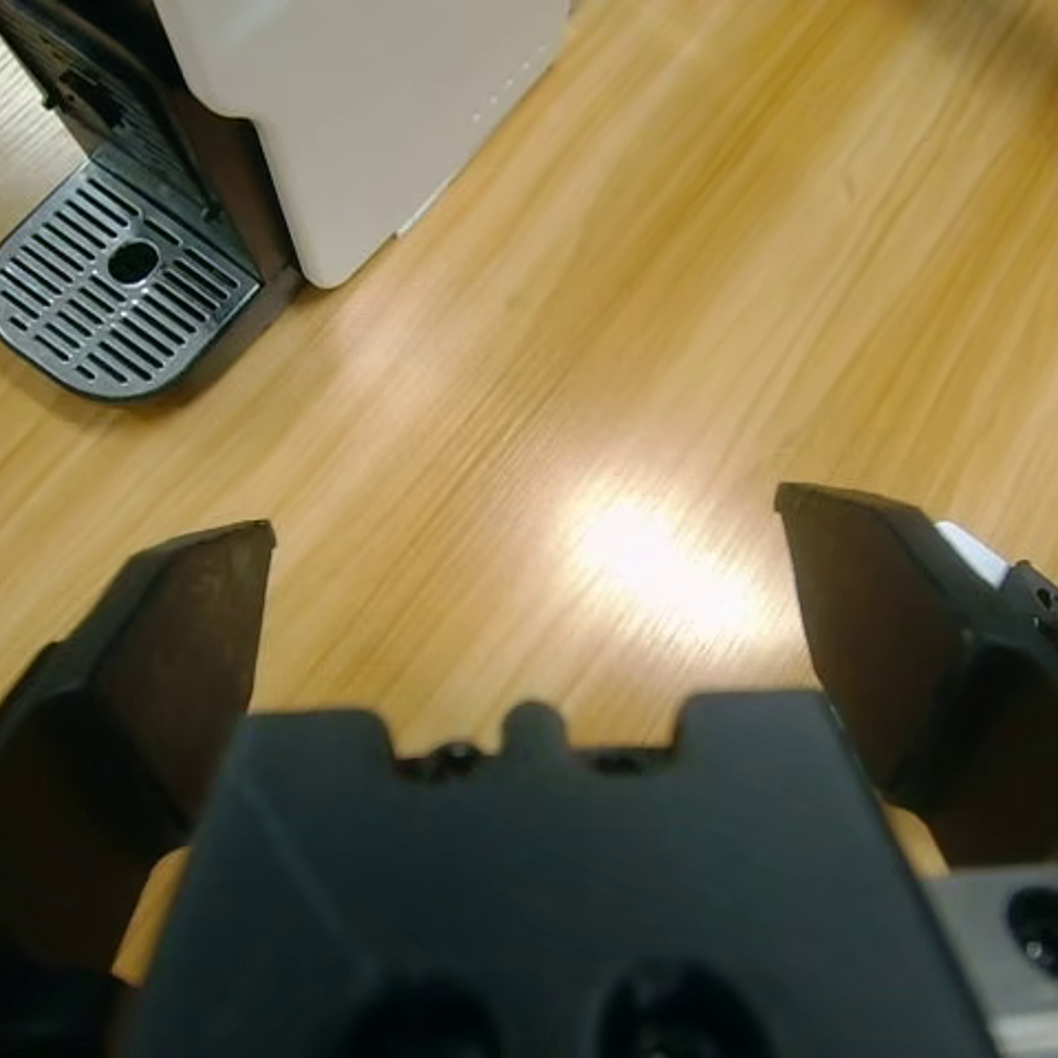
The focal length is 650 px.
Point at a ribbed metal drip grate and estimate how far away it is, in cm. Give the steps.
Position in the image: (111, 296)
Endpoints: (23, 225), (192, 360)
Size in the image = √((192 − 23)² + (360 − 225)²) = 216 px
Real size ≈ 8.1 cm
Depth = focal length × real size ÷ size in the image = 650 × 8.1 ÷ 216 = 24.4 cm
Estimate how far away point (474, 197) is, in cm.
29.5
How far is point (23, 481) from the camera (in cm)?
25.0
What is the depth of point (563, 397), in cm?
28.7
